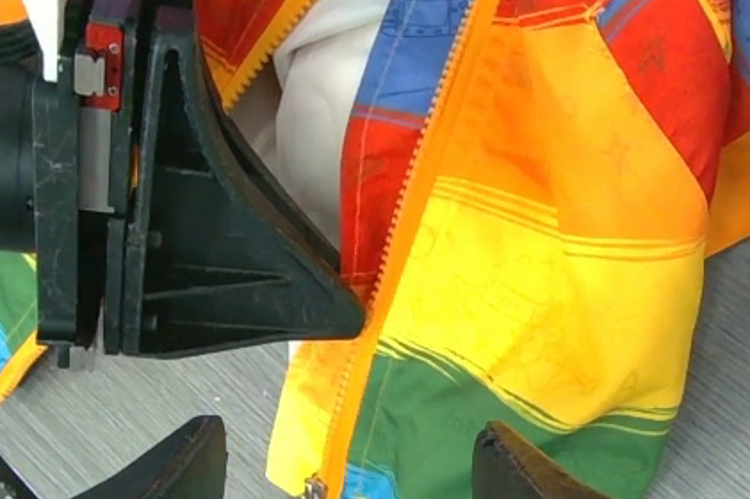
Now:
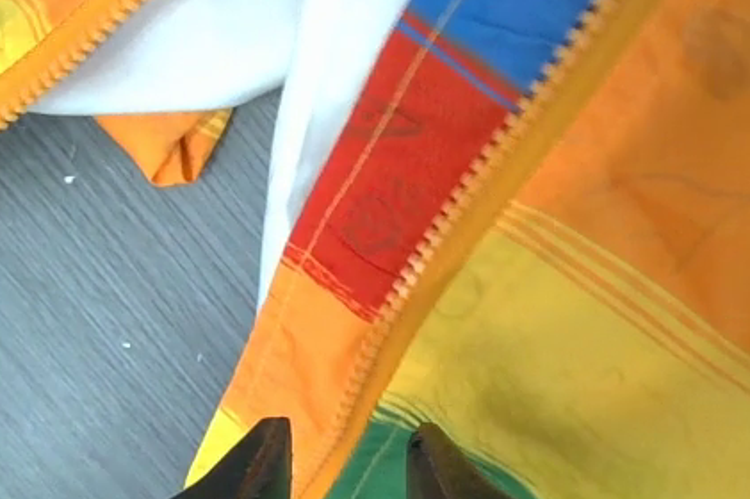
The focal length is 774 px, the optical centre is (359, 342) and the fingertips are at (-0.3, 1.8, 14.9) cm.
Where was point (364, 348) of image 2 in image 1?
[370, 303]
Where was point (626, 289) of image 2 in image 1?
[514, 207]
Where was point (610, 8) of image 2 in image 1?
[454, 65]
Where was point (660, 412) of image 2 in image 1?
[552, 271]
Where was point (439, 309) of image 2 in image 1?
[412, 255]
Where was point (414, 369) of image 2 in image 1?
[401, 303]
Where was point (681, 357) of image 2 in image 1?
[551, 232]
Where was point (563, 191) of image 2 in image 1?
[463, 162]
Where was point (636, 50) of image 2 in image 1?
[476, 80]
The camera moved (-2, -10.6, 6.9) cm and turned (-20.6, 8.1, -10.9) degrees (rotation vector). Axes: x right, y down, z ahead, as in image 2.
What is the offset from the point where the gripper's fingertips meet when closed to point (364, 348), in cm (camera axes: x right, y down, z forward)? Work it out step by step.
Match in image 1: (370, 303)
Lens distortion: small
Corrected for the turn = (370, 303) rotated by (20.6, -8.1, 10.9) degrees = (292, -2)
Parallax in y = -2 - 348 = -350 px
Pixels from centre = -2 - 342 = -344 px
Depth = (focal length × move down - pixels from centre × move ahead) / parallax = (774 × (-10.6) - (-344) × 6.9) / (-350) = (-8204.4 - (-2373.6)) / (-350) = -5830.8 / (-350) = 16.7 cm
Right of the camera = (x - centre x) × depth / focal length = (364 - 359) × 16.7 / 774 = 0.1 cm
Down from the camera = (y - centre y) × depth / focal length = (348 - 342) × 16.7 / 774 = 0.1 cm
Offset = (right, down, depth) - fingertips = (0.1, 0.1, 16.7) - (-0.3, 1.8, 14.9) = (0.4, -1.7, 1.8) cm
Is that point where the fingertips would close? no
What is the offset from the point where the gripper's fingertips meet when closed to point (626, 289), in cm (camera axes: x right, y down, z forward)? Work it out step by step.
Match in image 1: (514, 207)
Lens distortion: small
Corrected for the turn = (514, 207) rotated by (20.6, -8.1, 10.9) degrees = (469, -78)
Parallax in y = -78 - 289 = -367 px
Pixels from centre = -78 - 342 = -420 px
Depth = (focal length × move down - pixels from centre × move ahead) / parallax = (774 × (-10.6) - (-420) × 6.9) / (-367) = (-8204.4 - (-2898)) / (-367) = -5306.4 / (-367) = 14.5 cm
Right of the camera = (x - centre x) × depth / focal length = (626 - 359) × 14.5 / 774 = 5.0 cm
Down from the camera = (y - centre y) × depth / focal length = (289 - 342) × 14.5 / 774 = -1.0 cm
Offset = (right, down, depth) - fingertips = (5.0, -1.0, 14.5) - (-0.3, 1.8, 14.9) = (5.3, -2.8, -0.4) cm
Is that point where the fingertips would close? no
